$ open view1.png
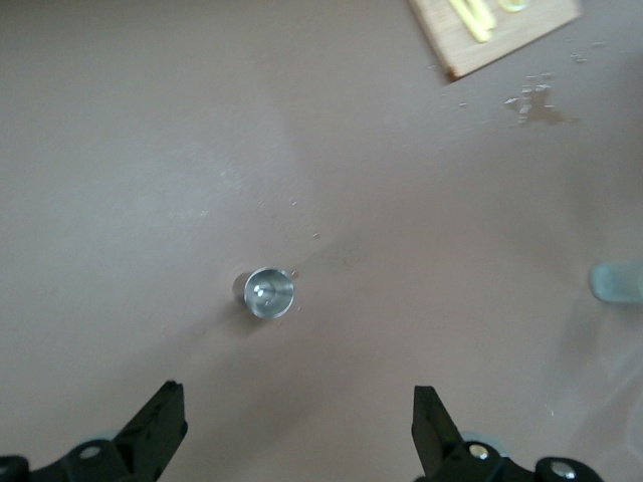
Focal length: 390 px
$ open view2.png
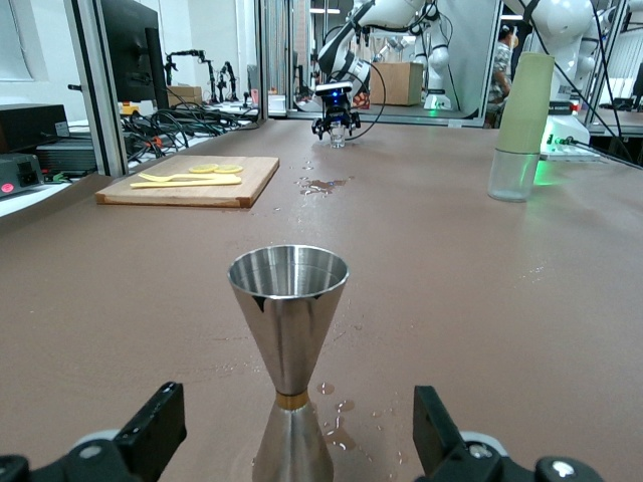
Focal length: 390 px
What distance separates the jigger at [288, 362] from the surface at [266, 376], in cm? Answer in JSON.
{"value_cm": 11.8}
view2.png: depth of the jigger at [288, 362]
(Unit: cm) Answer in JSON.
{"value_cm": 15.5}
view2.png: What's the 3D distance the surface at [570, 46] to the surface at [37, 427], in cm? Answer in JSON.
{"value_cm": 123.8}
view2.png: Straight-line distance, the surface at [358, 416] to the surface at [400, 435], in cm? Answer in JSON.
{"value_cm": 2.7}
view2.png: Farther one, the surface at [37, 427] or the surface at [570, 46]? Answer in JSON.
{"value": "surface at [570, 46]"}
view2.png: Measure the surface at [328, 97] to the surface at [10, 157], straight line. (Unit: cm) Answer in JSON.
{"value_cm": 77.1}
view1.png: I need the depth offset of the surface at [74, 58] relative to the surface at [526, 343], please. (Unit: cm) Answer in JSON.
{"value_cm": -20.2}
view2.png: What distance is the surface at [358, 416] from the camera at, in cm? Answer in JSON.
{"value_cm": 23.2}
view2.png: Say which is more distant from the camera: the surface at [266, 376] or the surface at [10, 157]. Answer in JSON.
{"value": "surface at [10, 157]"}
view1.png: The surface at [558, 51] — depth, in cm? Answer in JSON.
{"value_cm": 69.6}
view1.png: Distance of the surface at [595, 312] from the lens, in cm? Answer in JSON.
{"value_cm": 68.8}
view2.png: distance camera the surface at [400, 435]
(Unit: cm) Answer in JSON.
{"value_cm": 22.1}
